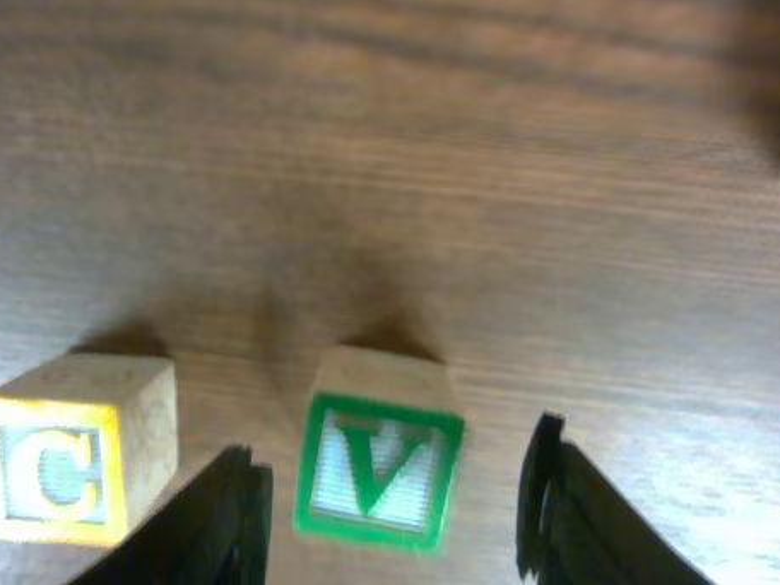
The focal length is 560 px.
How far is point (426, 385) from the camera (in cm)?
11.7
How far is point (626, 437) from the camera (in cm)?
13.4
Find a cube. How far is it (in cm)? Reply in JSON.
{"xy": [72, 425], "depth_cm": 10.7}
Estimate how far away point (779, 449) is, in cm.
13.2
